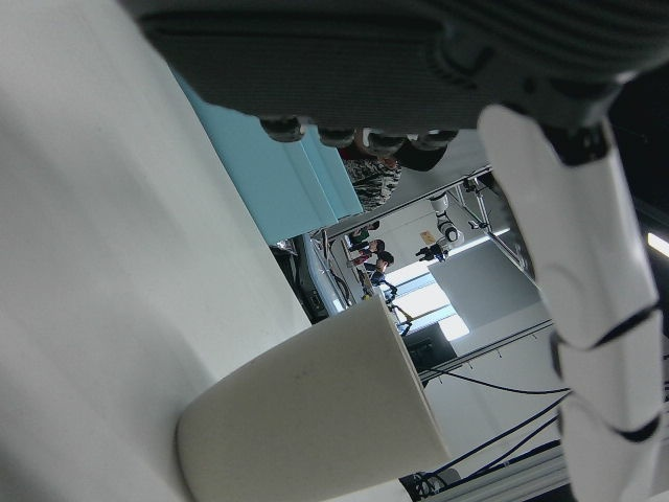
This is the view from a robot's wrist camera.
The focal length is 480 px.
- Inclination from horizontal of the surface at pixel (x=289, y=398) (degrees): 81 deg
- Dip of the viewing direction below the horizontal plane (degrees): 4 deg
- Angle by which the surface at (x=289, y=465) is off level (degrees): 81 deg
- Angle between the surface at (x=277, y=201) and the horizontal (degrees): 87 deg
